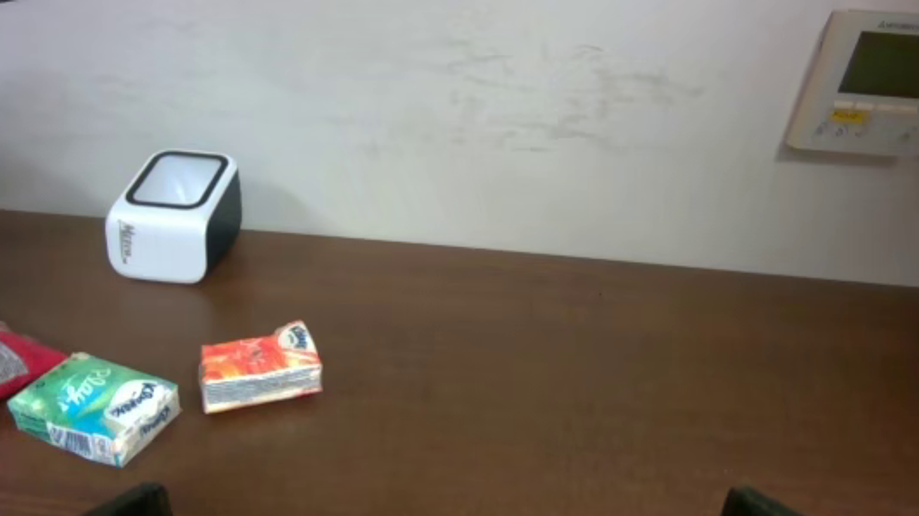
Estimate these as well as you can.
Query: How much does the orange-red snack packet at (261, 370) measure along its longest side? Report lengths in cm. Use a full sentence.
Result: The estimated length of the orange-red snack packet at (261, 370) is 7.1 cm.
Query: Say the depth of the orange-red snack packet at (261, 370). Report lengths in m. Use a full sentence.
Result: The orange-red snack packet at (261, 370) has a depth from the camera of 0.356 m.
